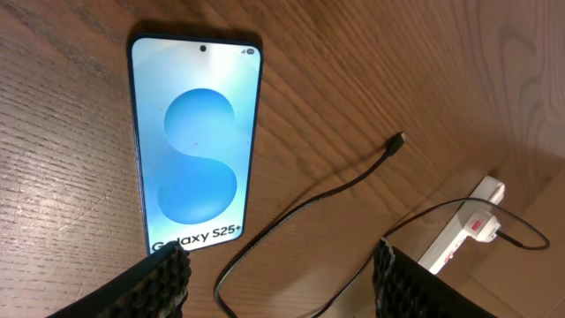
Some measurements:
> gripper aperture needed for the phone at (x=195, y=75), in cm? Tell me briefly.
7.4 centimetres wide.
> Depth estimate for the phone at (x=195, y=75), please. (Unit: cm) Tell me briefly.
I'd say 16.3 centimetres.
